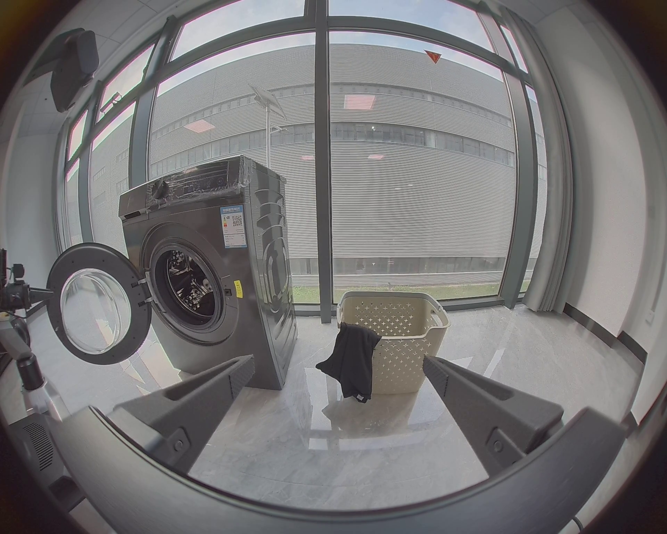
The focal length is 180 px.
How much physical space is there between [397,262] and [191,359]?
122.4cm

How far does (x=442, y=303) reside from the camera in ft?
3.93

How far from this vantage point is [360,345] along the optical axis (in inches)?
20.23

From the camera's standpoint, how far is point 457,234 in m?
1.04

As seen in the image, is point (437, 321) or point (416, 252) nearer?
point (437, 321)

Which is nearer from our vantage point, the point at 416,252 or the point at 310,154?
the point at 310,154

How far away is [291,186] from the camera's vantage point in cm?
96.8

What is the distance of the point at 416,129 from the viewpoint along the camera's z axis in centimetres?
82.4

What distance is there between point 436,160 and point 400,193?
31.6cm

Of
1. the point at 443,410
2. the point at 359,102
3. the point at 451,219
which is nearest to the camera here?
the point at 443,410

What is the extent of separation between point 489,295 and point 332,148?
5.323 feet

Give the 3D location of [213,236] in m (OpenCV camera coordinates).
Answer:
(-0.331, -0.083, 0.438)

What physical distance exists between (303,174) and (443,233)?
0.93 m

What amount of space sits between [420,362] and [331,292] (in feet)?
2.34

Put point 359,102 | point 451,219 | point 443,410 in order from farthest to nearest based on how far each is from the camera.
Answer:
point 451,219, point 359,102, point 443,410

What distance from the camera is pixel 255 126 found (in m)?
0.85

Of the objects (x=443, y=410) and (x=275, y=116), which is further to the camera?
(x=275, y=116)

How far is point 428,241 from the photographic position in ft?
3.48

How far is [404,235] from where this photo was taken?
104.9cm

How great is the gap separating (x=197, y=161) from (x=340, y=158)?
0.93 m

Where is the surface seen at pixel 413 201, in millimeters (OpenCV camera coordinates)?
(472, -383, 978)

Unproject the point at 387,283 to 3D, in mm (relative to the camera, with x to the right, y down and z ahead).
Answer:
(354, 112, 1163)

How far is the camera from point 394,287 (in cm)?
117.5
